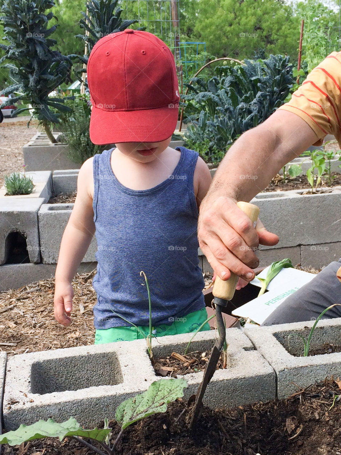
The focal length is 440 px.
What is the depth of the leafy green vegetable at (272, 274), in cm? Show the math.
Edge pixels: (257, 296), (292, 265)
Physical size ≈ 32.5 cm
Size in pixels = √((292 - 257)² + (296 - 265)²) = 47 px
Distance = focal length · physical size / size in pixels = 440 · 32.5 / 47 = 304.3 cm
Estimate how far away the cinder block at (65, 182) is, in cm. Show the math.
Edge pixels: (52, 182), (77, 182)
Physical size ≈ 27.1 cm
Size in pixels = 77 - 52 = 25 px
Distance = focal length · physical size / size in pixels = 440 · 27.1 / 25 = 477.0 cm
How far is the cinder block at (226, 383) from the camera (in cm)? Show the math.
Edge pixels: (154, 356), (262, 356)
Physical size ≈ 31.3 cm
Size in pixels = 262 - 154 = 108 px
Distance = focal length · physical size / size in pixels = 440 · 31.3 / 108 = 127.5 cm
